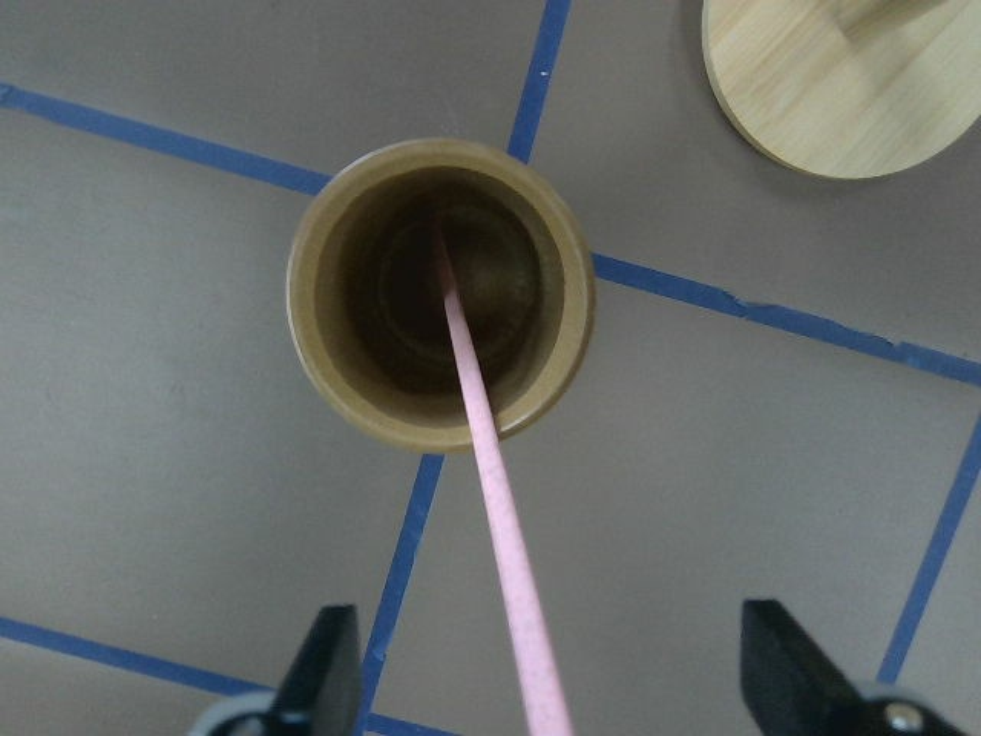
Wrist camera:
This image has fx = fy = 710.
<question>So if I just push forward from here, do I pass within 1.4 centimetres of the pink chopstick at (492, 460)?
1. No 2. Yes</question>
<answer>1.</answer>
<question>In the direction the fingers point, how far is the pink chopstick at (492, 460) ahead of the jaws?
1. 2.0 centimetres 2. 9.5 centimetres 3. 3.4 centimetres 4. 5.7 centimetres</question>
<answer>1.</answer>
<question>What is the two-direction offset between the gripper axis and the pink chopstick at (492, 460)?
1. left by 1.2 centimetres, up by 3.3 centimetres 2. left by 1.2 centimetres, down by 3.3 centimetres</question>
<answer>1.</answer>
